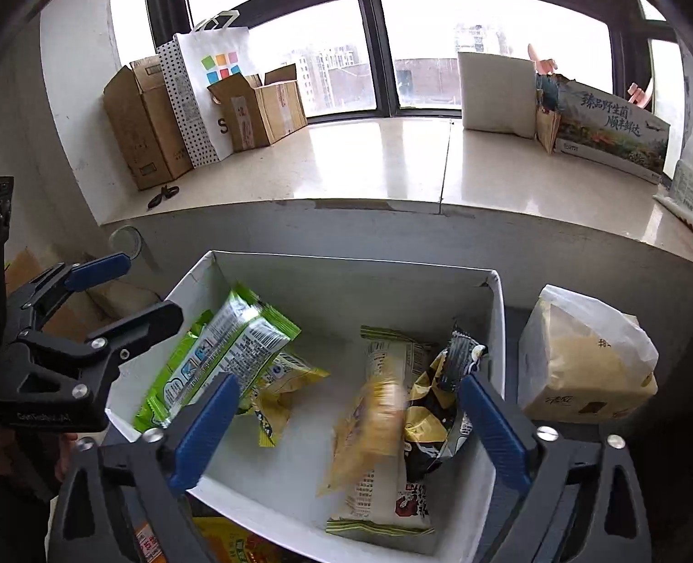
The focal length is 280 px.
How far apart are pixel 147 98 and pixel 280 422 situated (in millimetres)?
781

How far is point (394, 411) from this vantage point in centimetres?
18.3

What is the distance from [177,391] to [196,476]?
0.184m

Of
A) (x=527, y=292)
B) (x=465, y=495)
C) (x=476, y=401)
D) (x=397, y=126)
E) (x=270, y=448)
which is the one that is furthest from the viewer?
(x=397, y=126)

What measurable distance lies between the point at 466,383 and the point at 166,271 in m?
0.675

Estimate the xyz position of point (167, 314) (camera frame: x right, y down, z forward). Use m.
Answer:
(-0.088, 0.015, 0.117)

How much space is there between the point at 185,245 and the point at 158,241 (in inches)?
4.06

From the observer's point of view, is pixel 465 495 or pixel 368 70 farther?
pixel 368 70

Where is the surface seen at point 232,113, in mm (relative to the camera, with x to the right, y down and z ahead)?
(-289, -432, 581)

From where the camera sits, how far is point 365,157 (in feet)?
1.326

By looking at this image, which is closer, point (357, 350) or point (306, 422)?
point (306, 422)

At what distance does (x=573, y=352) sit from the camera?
161mm

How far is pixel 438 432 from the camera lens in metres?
0.148

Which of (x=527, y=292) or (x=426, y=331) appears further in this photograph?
(x=527, y=292)

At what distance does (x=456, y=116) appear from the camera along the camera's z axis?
0.611m

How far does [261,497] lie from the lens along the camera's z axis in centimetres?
18.8

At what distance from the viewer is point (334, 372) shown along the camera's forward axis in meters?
0.276

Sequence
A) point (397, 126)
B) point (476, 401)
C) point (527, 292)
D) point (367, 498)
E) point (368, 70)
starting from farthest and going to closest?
point (368, 70), point (397, 126), point (527, 292), point (367, 498), point (476, 401)

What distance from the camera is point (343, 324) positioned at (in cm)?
28.3

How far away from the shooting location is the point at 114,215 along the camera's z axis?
1.922ft

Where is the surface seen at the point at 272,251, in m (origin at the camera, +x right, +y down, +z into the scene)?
(-0.105, -0.044, 0.392)

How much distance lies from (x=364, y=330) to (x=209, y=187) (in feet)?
1.295
